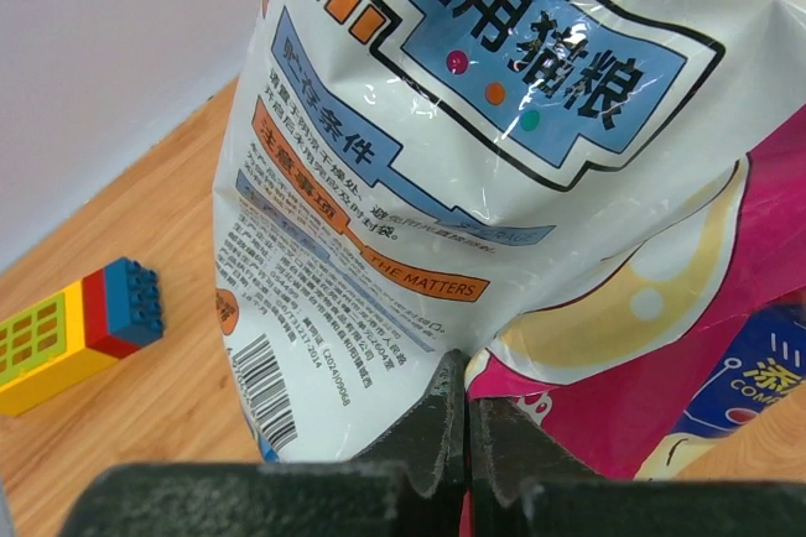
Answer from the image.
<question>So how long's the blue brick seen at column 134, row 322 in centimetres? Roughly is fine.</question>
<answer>7</answer>
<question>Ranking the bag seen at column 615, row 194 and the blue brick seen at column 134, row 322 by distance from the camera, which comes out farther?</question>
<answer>blue brick</answer>
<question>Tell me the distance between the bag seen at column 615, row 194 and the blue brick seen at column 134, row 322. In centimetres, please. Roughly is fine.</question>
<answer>40</answer>
